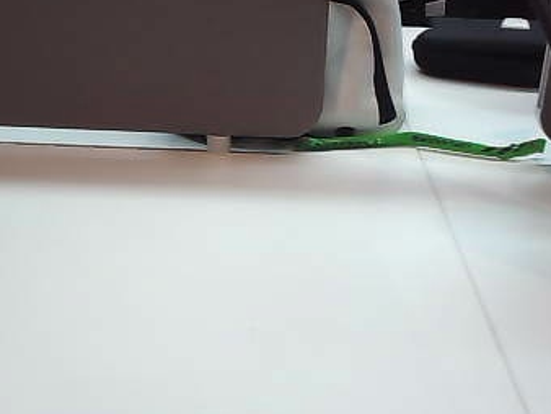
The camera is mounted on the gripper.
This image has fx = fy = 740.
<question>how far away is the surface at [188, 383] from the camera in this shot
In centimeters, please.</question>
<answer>40.4 cm, roughly.</answer>
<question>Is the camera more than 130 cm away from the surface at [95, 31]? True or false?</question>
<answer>false</answer>
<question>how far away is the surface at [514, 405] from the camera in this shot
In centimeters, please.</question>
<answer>Maybe 40.3 cm.</answer>
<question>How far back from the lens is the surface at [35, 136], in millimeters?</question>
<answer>About 774 mm from the camera.</answer>
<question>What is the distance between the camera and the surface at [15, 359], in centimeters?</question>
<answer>Depth: 41.9 cm.</answer>
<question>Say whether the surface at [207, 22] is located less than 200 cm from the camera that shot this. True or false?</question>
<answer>true</answer>
